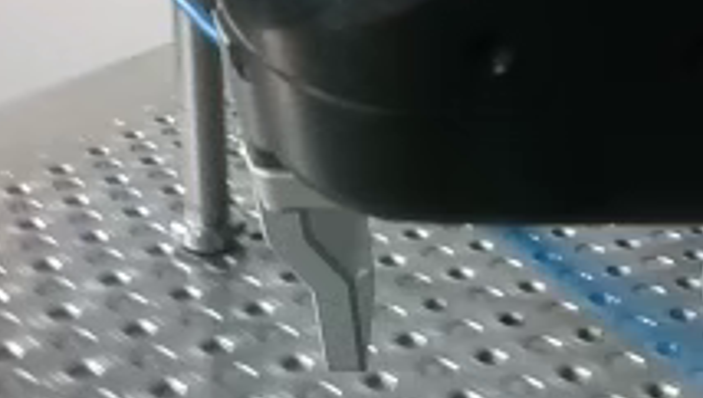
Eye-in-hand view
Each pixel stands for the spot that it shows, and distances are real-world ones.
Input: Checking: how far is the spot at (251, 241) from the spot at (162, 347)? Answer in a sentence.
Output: The 3D distance between the spot at (251, 241) and the spot at (162, 347) comes to 0.061 metres.
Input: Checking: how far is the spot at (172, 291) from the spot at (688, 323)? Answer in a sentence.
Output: The 3D distance between the spot at (172, 291) and the spot at (688, 323) comes to 0.130 metres.
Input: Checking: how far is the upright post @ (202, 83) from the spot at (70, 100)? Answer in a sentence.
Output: The 3D distance between the upright post @ (202, 83) and the spot at (70, 100) comes to 0.157 metres.
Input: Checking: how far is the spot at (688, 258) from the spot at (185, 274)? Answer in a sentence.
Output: The 3D distance between the spot at (688, 258) and the spot at (185, 274) comes to 0.141 metres.
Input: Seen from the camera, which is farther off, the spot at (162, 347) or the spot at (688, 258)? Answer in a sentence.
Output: Depth comparison of the spot at (162, 347) and the spot at (688, 258): the farther is the spot at (688, 258).
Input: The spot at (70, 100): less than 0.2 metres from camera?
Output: No
